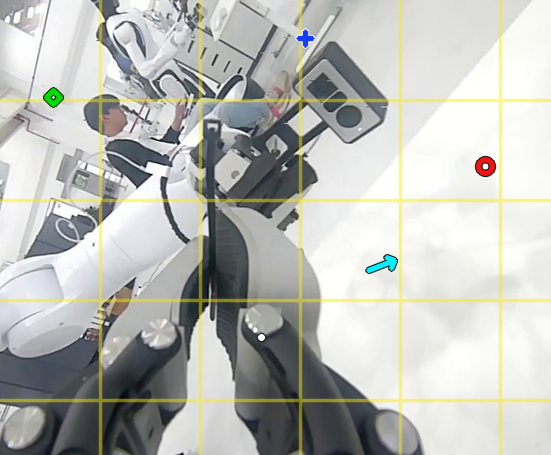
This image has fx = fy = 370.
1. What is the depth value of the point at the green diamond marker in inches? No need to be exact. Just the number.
229
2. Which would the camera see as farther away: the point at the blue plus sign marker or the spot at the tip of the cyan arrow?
point at the blue plus sign marker
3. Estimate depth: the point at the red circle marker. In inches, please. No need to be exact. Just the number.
15
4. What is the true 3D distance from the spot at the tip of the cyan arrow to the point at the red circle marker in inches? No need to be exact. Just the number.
5
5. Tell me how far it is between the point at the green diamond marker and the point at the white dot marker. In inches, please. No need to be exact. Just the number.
288
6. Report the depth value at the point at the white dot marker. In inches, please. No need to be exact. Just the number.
3
